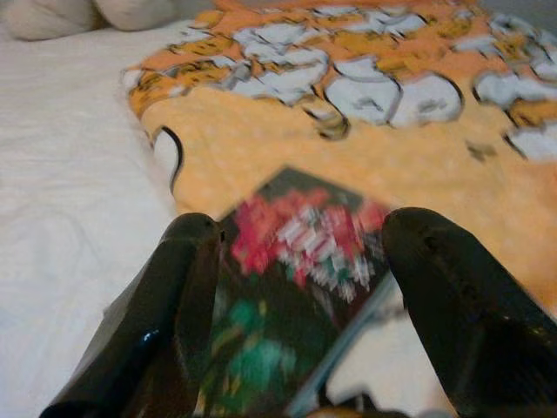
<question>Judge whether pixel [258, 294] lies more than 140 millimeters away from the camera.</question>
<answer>yes</answer>
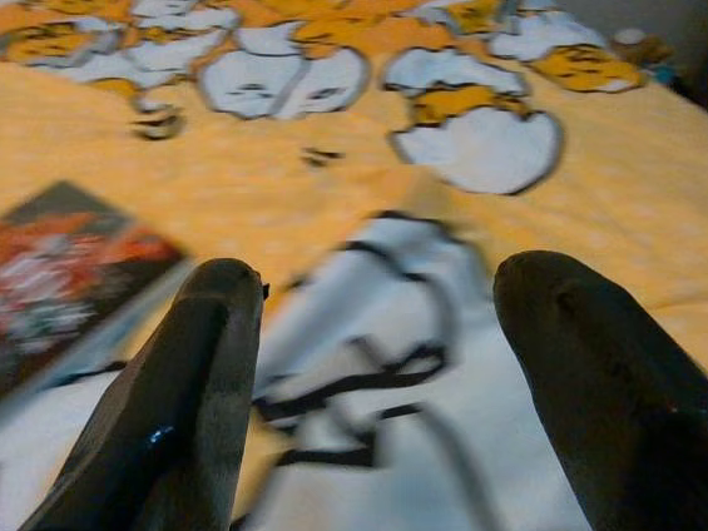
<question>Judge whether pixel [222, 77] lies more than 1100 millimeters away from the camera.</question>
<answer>no</answer>
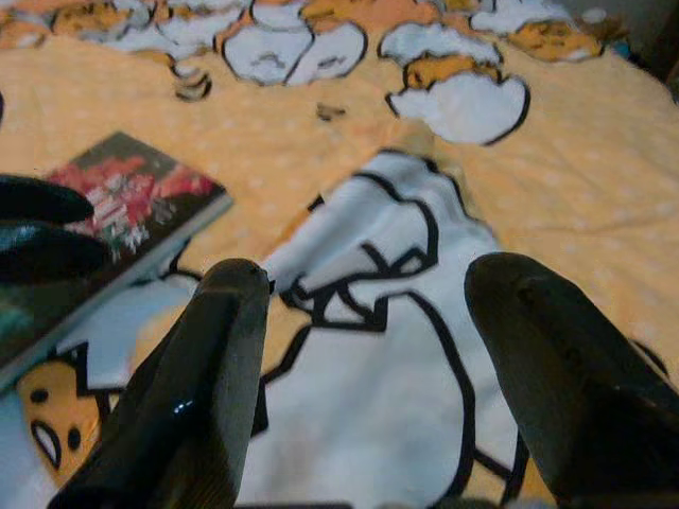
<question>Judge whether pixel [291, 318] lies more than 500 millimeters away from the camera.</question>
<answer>no</answer>
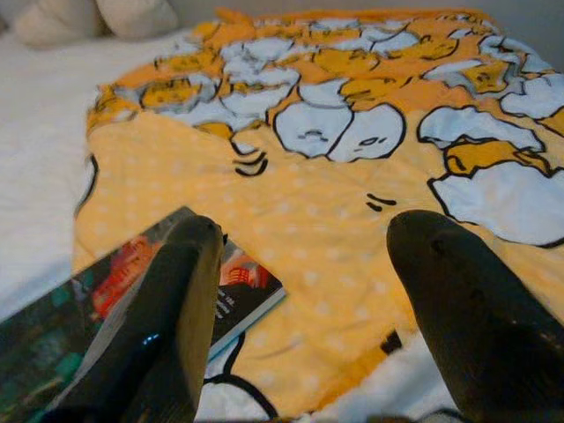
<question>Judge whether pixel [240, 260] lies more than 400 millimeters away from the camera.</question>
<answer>no</answer>
